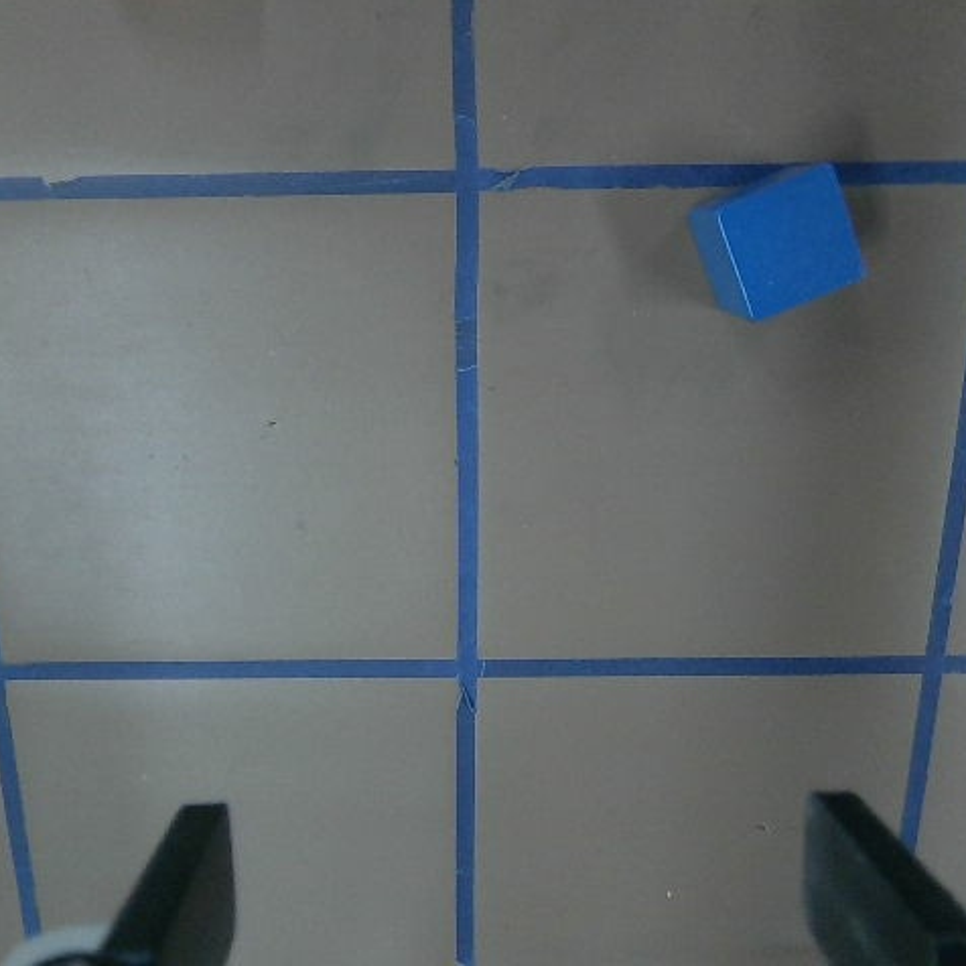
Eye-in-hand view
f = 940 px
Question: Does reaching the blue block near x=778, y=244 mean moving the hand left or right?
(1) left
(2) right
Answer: 2

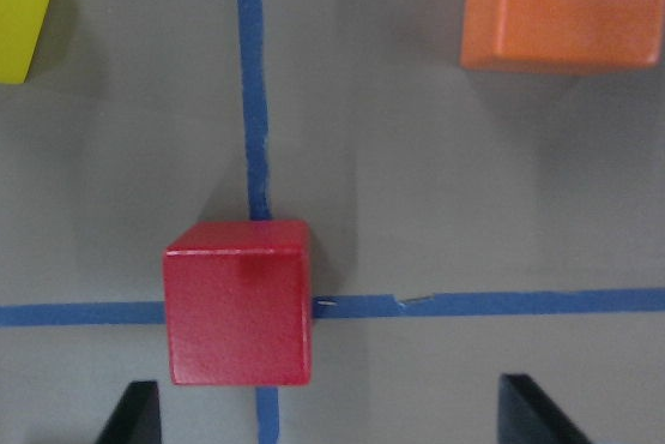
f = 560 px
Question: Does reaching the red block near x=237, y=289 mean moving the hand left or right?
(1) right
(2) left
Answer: 2

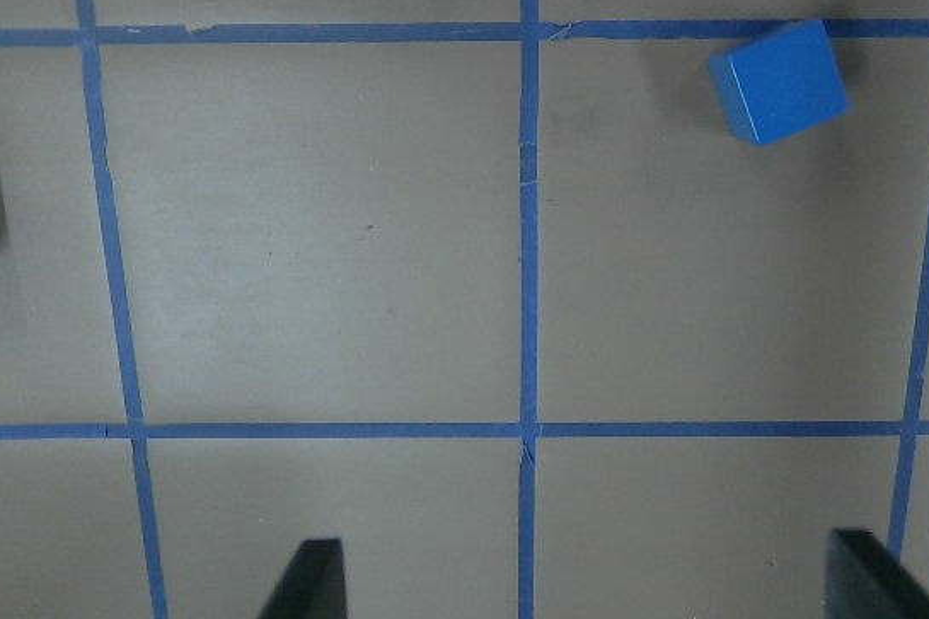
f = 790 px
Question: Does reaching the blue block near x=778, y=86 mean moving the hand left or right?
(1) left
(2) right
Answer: 2

